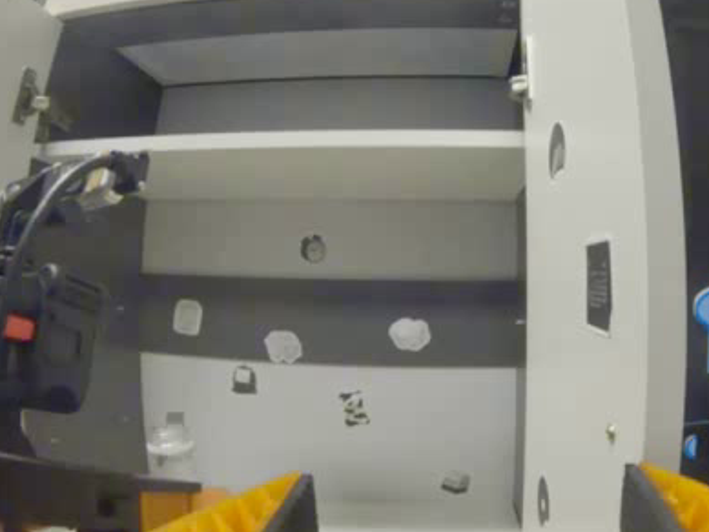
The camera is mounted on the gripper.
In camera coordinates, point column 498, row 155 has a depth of 46.1 cm.
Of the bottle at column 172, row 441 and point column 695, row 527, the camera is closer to point column 695, row 527.
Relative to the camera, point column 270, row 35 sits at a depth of 56.7 cm.
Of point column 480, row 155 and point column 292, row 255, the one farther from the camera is point column 292, row 255.
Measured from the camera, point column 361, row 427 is 71.2 cm away.
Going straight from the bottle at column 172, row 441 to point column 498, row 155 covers 59.9 cm.
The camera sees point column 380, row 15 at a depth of 50.4 cm.
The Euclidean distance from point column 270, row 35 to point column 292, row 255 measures 30.3 cm.
